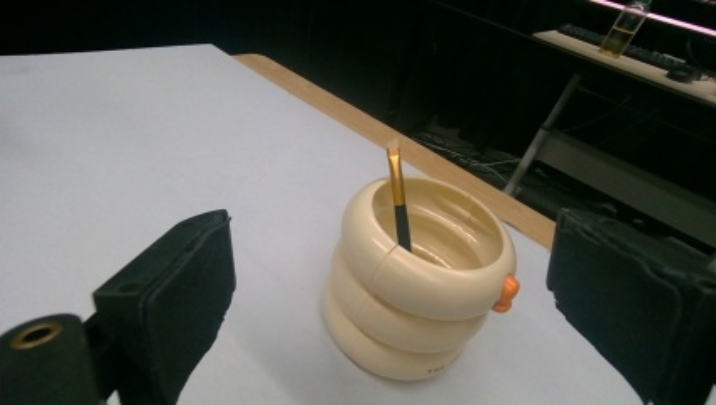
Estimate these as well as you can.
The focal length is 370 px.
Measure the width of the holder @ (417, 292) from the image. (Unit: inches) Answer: 4
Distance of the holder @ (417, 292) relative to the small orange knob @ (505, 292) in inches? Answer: 2
